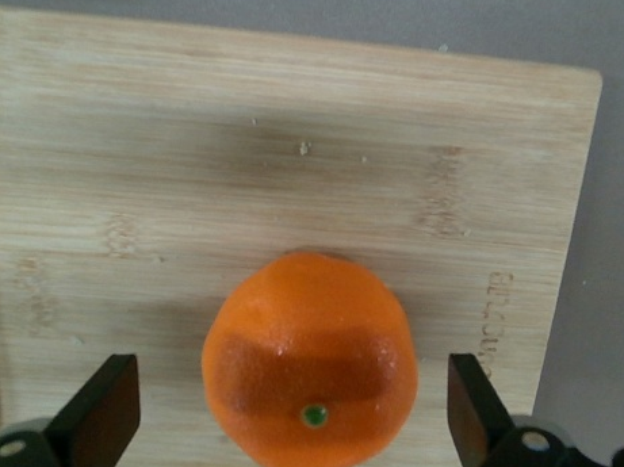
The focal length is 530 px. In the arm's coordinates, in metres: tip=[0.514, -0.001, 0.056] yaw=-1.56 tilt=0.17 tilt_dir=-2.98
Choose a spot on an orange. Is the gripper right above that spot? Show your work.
Orange: pixel (310, 360)
Going straight down, the gripper lands at: (294, 365)
Gap right in the image ≈ 0.005 m
Gap up in the image ≈ 0.004 m
Image right, in the arm's axes = (cos(yaw), sin(yaw)) = (cos(-1.56), sin(-1.56)) = (0.011, -1.000)
Image up, in the arm's axes = (-sin(yaw), cos(yaw)) = (1.000, 0.011)
Move = gap right × image right + gap up × image up = 0.005 × (0.011, -1.000) + 0.004 × (1.000, 0.011) = (0.004, -0.005) m
Goal = tip + move = (0.514, -0.001) + (0.004, -0.005) = (0.518, -0.006) m
Distance to move = √(0.004² + (-0.005)²) = 0.006 m
Lined up (within 0.02 m)? 0.006 < 0.02, so yes
